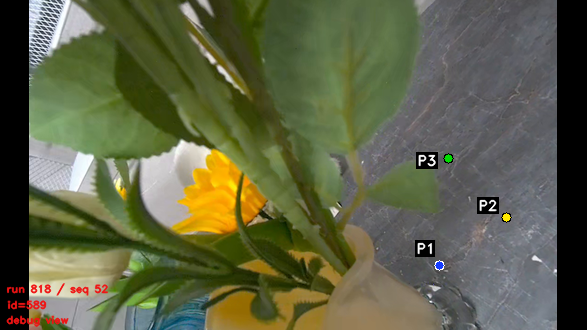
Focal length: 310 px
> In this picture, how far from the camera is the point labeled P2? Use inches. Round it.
11 inches.
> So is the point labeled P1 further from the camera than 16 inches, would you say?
no
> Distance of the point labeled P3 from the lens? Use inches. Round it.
14 inches or so.
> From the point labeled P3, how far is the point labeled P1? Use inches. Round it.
~5 inches
